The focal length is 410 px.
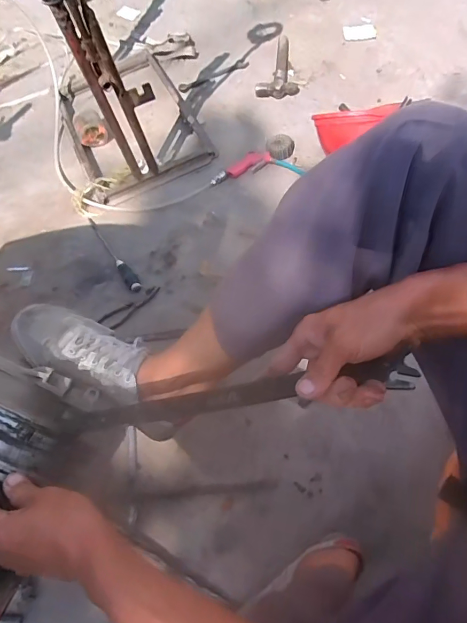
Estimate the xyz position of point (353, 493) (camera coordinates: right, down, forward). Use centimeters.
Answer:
(21.5, 32.5, 73.6)

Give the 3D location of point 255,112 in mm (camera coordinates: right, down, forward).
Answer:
(64, -579, 1198)

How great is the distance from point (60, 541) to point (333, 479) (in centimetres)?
53.4

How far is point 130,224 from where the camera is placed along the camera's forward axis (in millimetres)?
1066

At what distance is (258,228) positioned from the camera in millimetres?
1048

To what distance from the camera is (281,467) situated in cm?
78.1

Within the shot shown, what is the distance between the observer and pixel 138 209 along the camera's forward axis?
3.545 ft

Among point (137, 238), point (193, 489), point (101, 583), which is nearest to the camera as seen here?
point (101, 583)

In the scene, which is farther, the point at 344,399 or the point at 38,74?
the point at 38,74

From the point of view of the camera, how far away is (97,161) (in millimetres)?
1167

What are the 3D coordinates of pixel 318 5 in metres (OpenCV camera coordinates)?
(0.279, -1.010, 1.359)

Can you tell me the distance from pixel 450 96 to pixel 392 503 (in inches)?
41.28

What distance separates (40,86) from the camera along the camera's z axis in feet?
4.291

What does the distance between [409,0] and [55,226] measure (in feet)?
4.124

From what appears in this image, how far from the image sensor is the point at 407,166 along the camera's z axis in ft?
1.161

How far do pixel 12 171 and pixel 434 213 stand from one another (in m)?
1.200

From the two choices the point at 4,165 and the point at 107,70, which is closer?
the point at 107,70

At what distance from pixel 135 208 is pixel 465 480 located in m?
0.929

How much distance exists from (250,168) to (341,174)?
2.443 ft

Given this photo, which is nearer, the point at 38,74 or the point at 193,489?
the point at 193,489

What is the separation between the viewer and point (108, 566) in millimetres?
337

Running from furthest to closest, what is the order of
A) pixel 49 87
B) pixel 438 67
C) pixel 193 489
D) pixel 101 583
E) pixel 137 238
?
pixel 49 87 > pixel 438 67 > pixel 137 238 > pixel 193 489 > pixel 101 583

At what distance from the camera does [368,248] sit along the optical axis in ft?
1.307
